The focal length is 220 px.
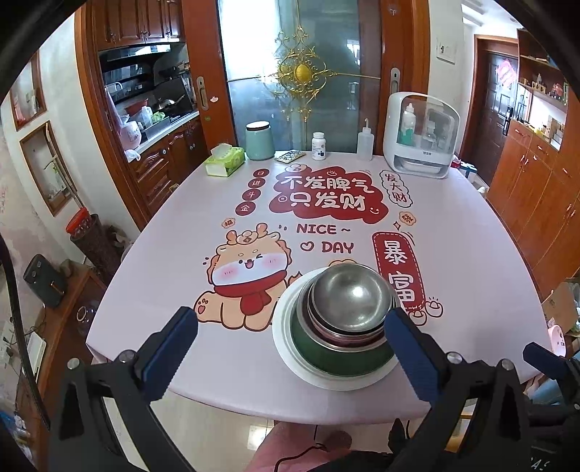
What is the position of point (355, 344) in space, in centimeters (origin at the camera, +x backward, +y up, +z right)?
(-24.9, -12.1, 8.3)

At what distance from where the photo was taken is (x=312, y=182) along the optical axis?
0.666 meters

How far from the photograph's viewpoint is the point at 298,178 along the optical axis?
690 mm

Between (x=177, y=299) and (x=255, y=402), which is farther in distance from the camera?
(x=177, y=299)

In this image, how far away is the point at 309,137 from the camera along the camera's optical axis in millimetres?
843

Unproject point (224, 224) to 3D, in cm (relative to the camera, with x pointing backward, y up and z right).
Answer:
(-55.4, 5.5, -16.4)

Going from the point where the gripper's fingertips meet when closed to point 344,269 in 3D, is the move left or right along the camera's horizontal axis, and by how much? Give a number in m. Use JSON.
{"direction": "right", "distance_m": 0.082}

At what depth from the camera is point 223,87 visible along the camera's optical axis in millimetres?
693

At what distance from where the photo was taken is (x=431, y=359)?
64mm

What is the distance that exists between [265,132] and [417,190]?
0.570 metres

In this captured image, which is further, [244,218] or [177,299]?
[244,218]

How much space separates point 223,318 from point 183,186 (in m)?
0.563

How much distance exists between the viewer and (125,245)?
1.328 meters

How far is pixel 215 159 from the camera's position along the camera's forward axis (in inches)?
28.00

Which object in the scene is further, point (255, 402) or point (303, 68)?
point (303, 68)

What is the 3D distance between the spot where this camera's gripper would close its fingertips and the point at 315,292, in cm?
17.0

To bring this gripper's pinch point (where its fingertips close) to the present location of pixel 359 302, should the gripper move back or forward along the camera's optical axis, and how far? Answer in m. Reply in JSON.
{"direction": "forward", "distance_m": 0.153}

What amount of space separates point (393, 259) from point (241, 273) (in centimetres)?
32.2

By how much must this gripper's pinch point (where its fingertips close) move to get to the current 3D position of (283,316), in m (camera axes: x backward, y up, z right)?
(-0.221, -0.079, -0.008)

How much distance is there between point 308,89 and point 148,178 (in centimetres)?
128.6

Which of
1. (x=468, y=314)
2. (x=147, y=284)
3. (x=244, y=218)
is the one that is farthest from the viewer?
(x=244, y=218)

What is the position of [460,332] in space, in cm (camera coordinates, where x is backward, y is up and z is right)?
(-30.5, -16.3, 32.5)

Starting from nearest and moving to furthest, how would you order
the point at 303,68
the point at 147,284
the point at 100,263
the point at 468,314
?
the point at 468,314 → the point at 147,284 → the point at 303,68 → the point at 100,263

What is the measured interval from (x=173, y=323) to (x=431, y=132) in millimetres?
859

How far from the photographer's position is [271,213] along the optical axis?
574mm

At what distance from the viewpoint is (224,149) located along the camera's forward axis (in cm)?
73.4

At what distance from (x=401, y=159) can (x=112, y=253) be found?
1.721m
